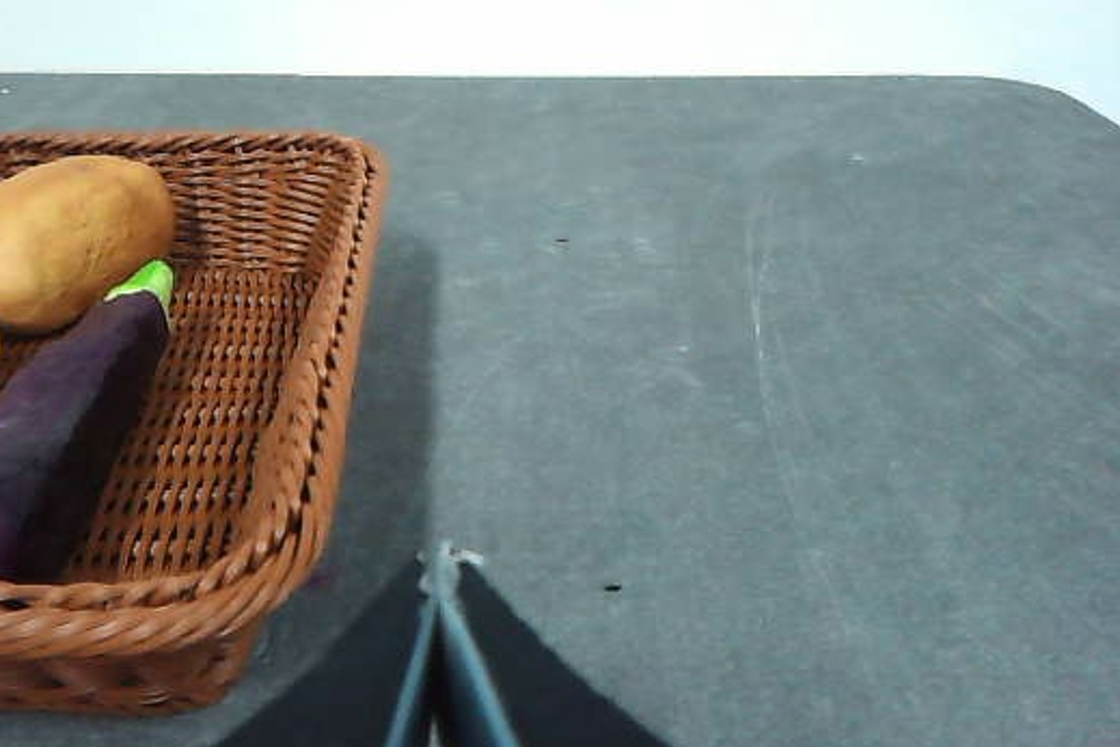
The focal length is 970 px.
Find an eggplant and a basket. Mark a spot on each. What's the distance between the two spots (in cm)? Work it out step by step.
Eggplant: pixel (3, 506), depth ~ 24.7 cm
Basket: pixel (219, 501), depth ~ 31.4 cm
Difference across the image ~ 3.9 cm
Depth difference = 31.4 - 24.7 = 6.7 cm
Total distance = sqrt(difference across the image**2 + depth difference**2) = sqrt(3.9**2 + 6.7**2) = 7.8 cm
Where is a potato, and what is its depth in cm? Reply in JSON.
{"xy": [39, 242], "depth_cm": 35.7}
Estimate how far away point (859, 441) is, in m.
0.355
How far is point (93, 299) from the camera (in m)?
0.378
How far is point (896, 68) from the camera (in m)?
0.711
